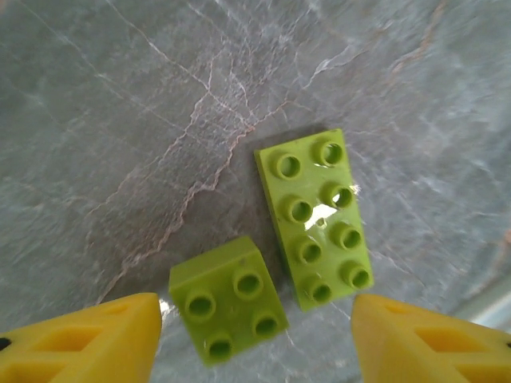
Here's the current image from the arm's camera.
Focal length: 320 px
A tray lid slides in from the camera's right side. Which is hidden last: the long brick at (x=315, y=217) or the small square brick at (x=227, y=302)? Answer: The small square brick
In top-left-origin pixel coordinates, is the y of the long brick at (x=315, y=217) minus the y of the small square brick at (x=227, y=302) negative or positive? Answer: Negative
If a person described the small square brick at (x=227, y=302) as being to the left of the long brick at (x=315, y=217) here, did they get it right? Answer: Yes
